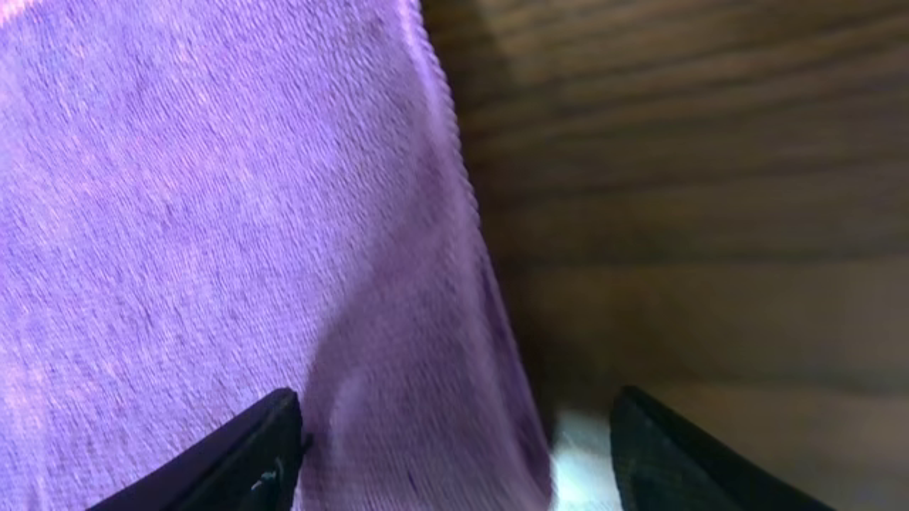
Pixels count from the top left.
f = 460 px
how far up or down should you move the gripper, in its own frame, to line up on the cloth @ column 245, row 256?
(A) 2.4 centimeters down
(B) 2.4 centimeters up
B
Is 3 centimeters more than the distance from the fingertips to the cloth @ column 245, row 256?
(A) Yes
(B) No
B
